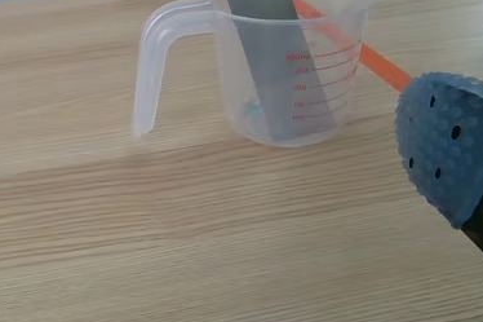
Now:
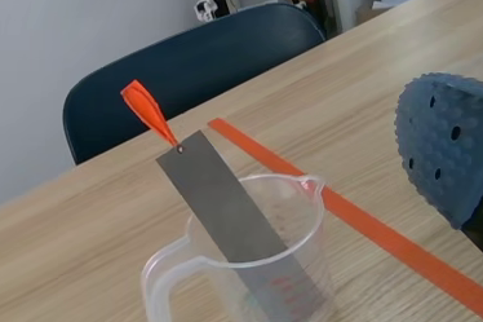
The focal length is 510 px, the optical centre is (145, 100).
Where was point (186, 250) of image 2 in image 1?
[202, 11]
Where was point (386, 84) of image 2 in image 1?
out of view
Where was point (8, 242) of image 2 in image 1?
[19, 25]
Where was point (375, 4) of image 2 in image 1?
out of view
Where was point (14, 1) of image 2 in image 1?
out of view
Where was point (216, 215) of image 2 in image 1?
out of view
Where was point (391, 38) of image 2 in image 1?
out of view
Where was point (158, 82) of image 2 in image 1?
out of view
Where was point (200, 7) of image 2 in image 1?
out of view
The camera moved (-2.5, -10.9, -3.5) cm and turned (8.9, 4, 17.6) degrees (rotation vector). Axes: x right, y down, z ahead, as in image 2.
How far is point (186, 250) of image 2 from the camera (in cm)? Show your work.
Same point in image 1: (202, 11)
Lens distortion: small
With the camera's turn undone = (202, 11) rotated by (-8.9, -4, -17.6) degrees = (149, 83)
Disparity in y = 83 - 250 = -167 px
Pixels from centre = 83 - 100 = -17 px
Depth = (focal length * move down - pixels from centre * move ahead) / disparity = (510 * (-10.9) - (-17) * (-3.5)) / (-167) = (-5559 - 59.5) / (-167) = -5618.5 / (-167) = 33.6 cm
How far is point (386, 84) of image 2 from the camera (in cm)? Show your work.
Same point in image 1: out of view, so can't triangulate
Depth by eye: about 59.8 cm
